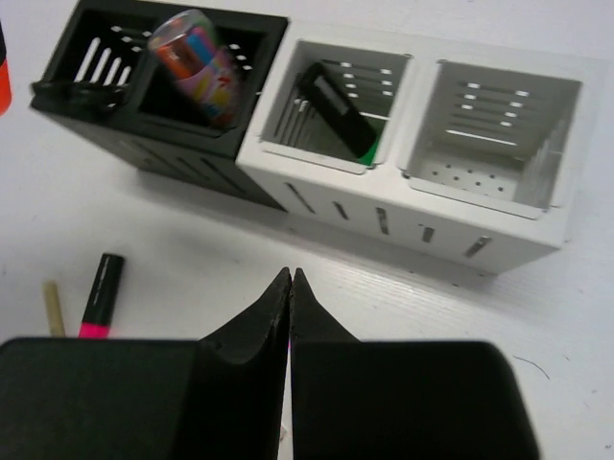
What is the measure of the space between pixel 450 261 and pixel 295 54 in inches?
8.01

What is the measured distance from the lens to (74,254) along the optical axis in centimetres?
41.1

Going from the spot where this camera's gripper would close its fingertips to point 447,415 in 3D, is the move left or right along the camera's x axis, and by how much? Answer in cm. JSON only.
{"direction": "right", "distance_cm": 1.8}

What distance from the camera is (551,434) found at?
273 millimetres

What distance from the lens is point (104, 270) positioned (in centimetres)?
38.1

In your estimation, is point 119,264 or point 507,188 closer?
point 507,188

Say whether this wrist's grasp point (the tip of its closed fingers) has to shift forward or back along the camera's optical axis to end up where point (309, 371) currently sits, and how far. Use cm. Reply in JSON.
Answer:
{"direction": "back", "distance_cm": 11.7}

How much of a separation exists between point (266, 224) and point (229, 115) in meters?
0.115

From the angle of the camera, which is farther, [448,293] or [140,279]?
[140,279]

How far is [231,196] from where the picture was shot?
0.379 meters

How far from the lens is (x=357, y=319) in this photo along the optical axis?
0.324 m

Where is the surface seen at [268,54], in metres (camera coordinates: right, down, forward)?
(-0.026, -0.121, 0.249)

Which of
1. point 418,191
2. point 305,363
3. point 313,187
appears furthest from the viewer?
point 313,187

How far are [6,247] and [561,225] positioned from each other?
54.2cm

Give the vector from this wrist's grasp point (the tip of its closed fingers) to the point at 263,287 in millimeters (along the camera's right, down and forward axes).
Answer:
(-35, 32, 201)

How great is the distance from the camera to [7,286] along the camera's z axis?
42.3 centimetres

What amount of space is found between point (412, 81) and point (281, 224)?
7.21 inches

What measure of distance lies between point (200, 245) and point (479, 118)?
27.0 centimetres

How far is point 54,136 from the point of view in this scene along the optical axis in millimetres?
457

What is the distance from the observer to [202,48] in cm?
24.9

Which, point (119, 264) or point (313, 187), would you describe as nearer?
point (313, 187)

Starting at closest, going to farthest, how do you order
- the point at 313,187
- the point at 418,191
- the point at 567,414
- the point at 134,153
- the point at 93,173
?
the point at 418,191 → the point at 313,187 → the point at 567,414 → the point at 134,153 → the point at 93,173

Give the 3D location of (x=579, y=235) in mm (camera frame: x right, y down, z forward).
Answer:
(218, 0, 297)

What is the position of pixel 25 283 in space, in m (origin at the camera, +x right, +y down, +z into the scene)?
(-0.317, 0.054, 0.418)

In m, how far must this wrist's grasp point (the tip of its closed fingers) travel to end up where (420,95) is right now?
0.139

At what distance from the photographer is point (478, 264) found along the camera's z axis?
0.292m

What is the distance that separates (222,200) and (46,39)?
1.204 ft
